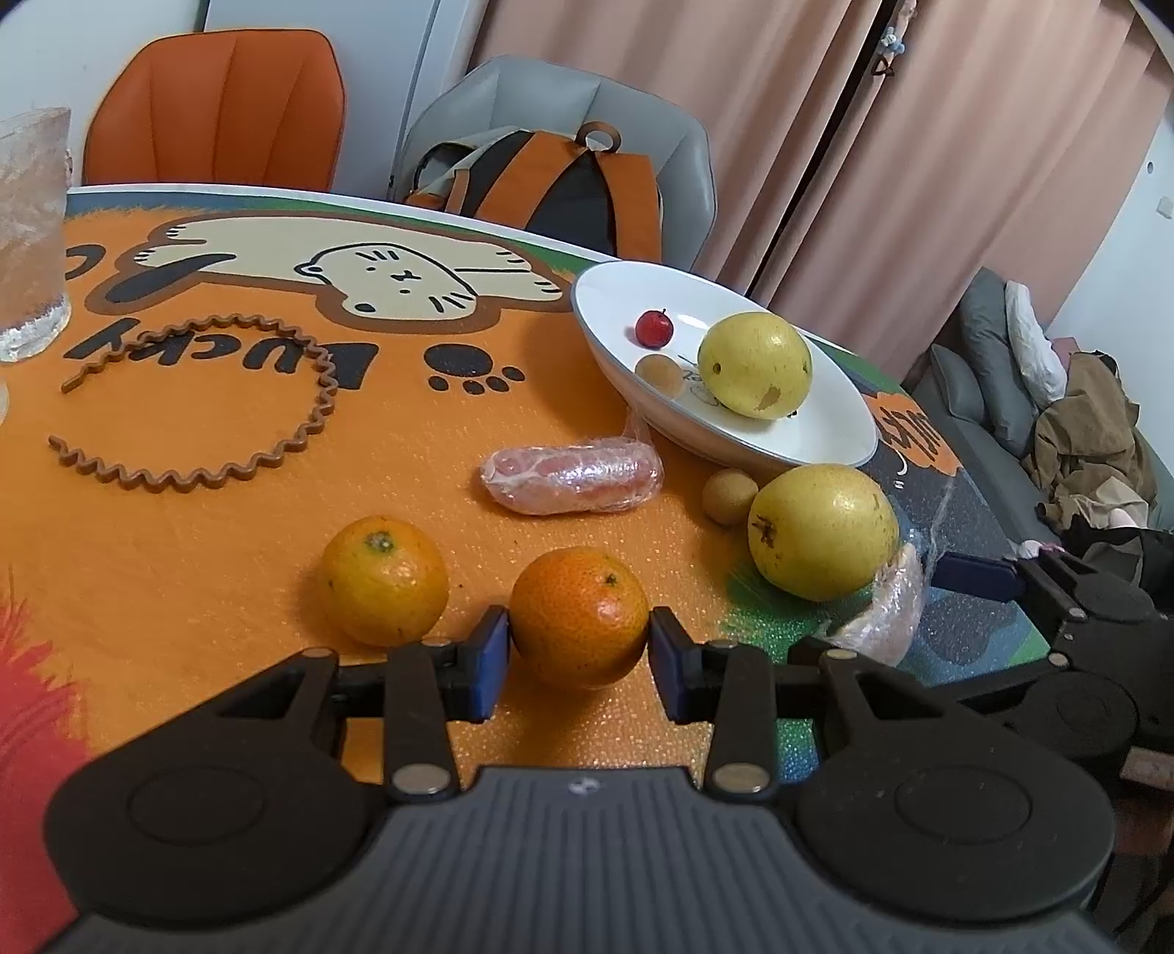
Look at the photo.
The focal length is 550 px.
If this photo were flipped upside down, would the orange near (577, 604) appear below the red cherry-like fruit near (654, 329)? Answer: No
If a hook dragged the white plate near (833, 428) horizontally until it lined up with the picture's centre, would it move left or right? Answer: Left
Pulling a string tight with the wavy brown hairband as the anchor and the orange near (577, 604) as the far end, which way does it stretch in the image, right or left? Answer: Right
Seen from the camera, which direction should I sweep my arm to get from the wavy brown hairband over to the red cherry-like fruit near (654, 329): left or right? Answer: Right
